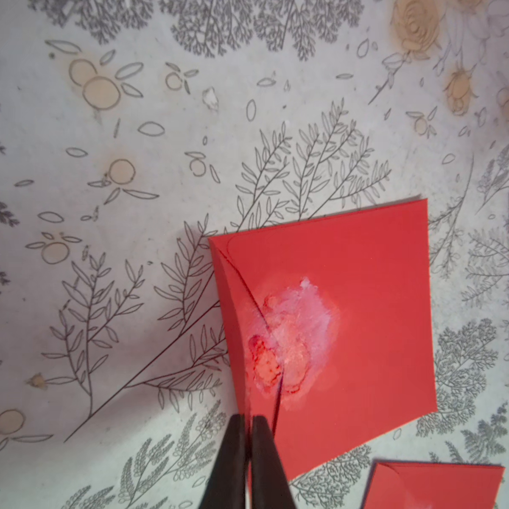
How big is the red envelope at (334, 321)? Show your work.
Physical span ≈ 10.6 cm
Edge pixels: (317, 219), (356, 446)
Apparent span = √((356 - 317)² + (446 - 219)²) = 230 px
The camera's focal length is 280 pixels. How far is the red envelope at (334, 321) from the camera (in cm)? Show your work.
Depth = focal length × physical span / apparent span = 280 × 10.6 / 230 = 12.9 cm
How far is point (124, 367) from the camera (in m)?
0.103
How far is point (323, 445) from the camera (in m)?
0.133
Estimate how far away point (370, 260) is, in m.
0.129
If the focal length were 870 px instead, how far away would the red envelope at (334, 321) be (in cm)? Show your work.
Depth = focal length × physical span / apparent span = 870 × 10.6 / 230 = 40.1 cm
